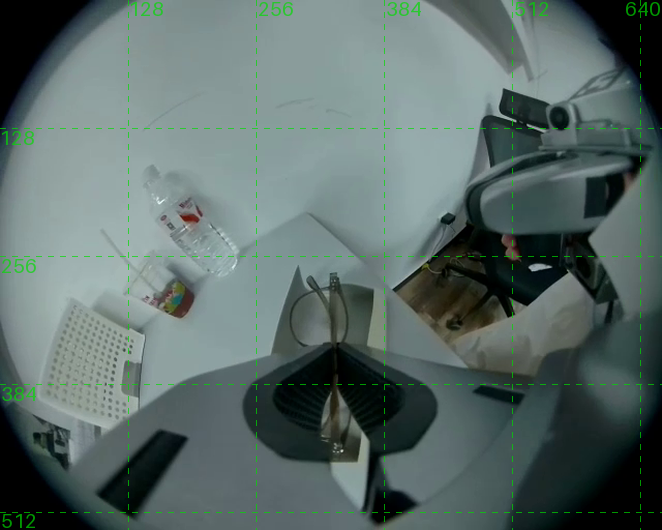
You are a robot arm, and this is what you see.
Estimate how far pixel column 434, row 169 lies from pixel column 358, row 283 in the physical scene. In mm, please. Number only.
565
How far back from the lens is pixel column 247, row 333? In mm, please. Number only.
203
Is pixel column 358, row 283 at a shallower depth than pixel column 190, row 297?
yes
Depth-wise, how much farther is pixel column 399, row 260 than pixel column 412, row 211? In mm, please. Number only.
140
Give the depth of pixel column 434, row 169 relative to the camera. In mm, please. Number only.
457
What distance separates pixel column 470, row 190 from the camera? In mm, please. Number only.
667
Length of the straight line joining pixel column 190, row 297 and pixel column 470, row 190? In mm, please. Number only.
1261
